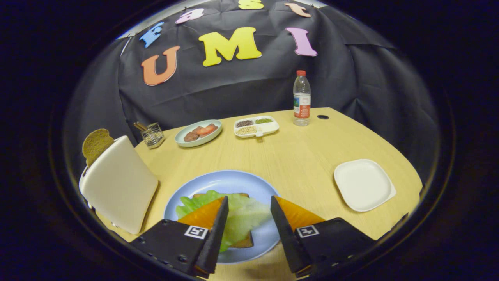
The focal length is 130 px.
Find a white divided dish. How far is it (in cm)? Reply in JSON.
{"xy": [267, 128], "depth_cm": 43.8}
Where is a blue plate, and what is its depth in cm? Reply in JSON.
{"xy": [226, 182], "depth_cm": 22.3}
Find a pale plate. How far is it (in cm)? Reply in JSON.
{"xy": [200, 141], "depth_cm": 39.3}
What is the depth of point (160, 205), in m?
0.180
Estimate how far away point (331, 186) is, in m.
0.191
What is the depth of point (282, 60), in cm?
56.9
